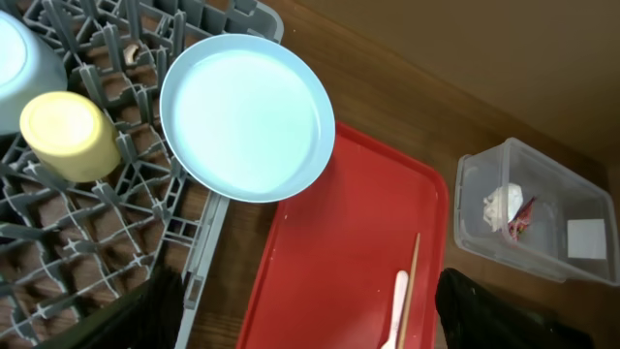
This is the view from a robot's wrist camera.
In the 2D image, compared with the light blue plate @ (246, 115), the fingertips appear lower.
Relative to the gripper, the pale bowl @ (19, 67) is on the left.
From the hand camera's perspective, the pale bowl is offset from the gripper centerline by 1.5 inches up.
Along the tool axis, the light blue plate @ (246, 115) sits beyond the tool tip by 10.4 inches.
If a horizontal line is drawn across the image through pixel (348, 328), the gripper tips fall above it.
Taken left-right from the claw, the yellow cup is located 8.0 inches to the left.
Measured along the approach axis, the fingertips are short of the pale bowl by 8.4 inches.
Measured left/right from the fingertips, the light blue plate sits 2.7 inches to the left.
